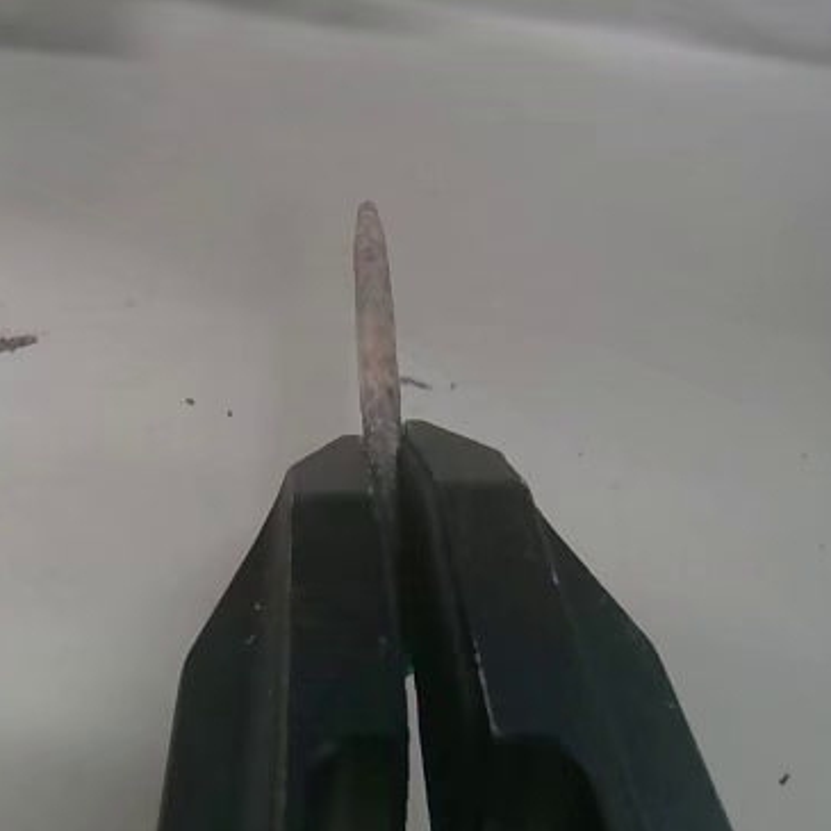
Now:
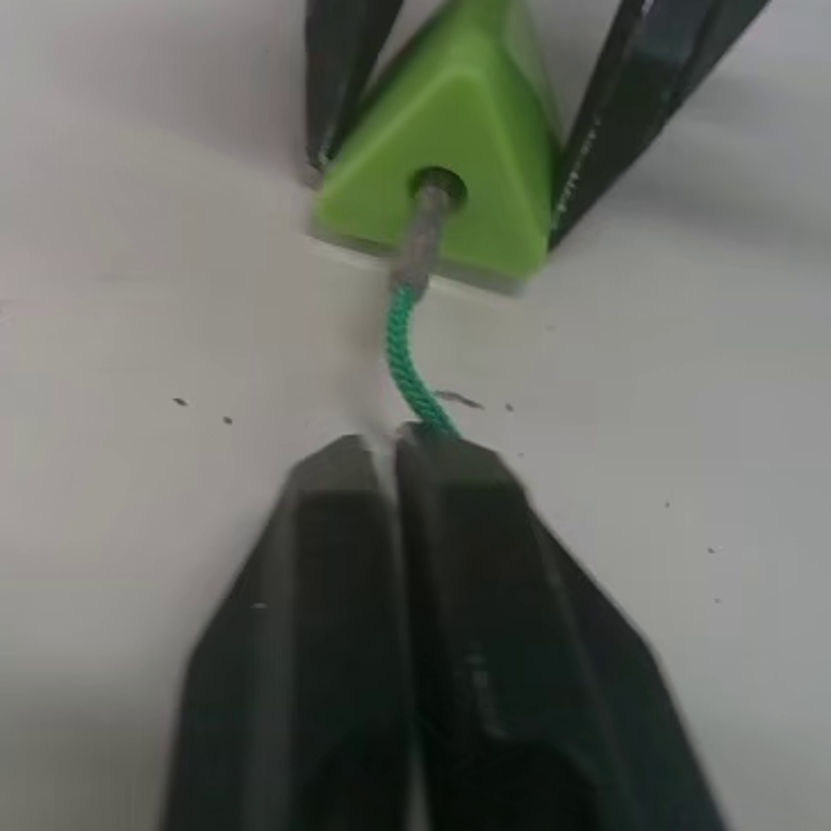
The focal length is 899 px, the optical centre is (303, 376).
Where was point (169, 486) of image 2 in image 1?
[147, 537]
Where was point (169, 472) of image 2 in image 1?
[147, 526]
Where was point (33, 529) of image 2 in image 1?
[38, 584]
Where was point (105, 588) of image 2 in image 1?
[102, 629]
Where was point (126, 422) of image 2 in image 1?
[107, 485]
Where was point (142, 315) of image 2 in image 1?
[113, 388]
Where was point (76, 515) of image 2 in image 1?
[73, 570]
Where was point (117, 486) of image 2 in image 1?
[104, 542]
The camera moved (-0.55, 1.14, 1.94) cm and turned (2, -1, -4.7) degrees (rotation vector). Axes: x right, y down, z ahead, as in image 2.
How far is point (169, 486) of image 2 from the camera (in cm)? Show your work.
Same point in image 1: (147, 537)
Lens distortion: small
Without the rotation = (147, 537) rotated by (-2, 1, 4.7) degrees = (148, 556)
Parallax in y = 556 − 486 = 70 px
Pixels from centre = 556 − 376 = 180 px
Depth = (focal length × move down − pixels from centre × move ahead) / parallax = (899 × 1.14 − 180 × 1.94) / 70 = (1024.86 − 349.2) / 70 = 675.66 / 70 = 9.7 cm
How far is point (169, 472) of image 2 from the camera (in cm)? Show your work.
Same point in image 1: (147, 526)
Lens distortion: small
Without the rotation = (147, 526) rotated by (-2, 1, 4.7) degrees = (149, 545)
Parallax in y = 545 − 472 = 73 px
Pixels from centre = 545 − 376 = 169 px
Depth = (focal length × move down − pixels from centre × move ahead) / parallax = (899 × 1.14 − 169 × 1.94) / 73 = (1024.86 − 327.86) / 73 = 697 / 73 = 9.5 cm
